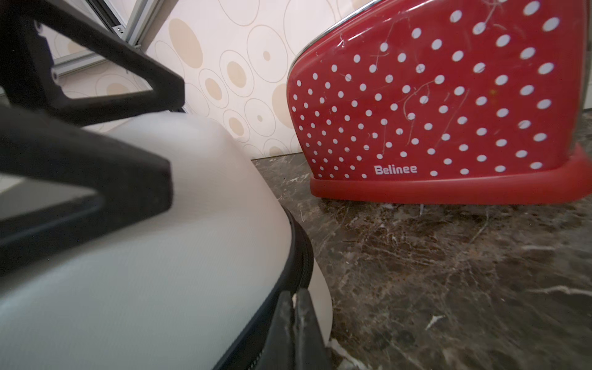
The red dotted toaster at (448, 112) — depth?
a) 451 millimetres b) 174 millimetres c) 727 millimetres d) 280 millimetres
b
Find the distance between the surface at (315, 46) and the camera.
a) 773 millimetres b) 408 millimetres c) 113 millimetres d) 215 millimetres
d
What's the camera depth reading for the surface at (524, 187)?
a) 89 millimetres b) 173 millimetres c) 339 millimetres d) 45 millimetres
b
Guess how far the surface at (263, 312) is from the lens.
a) 298 millimetres b) 531 millimetres c) 94 millimetres d) 167 millimetres
c
camera distance: the surface at (262, 337) less than the surface at (52, 323)?
a) Yes b) No
b
Guess how far the surface at (433, 82) is from the lens.
a) 802 millimetres b) 168 millimetres c) 367 millimetres
b
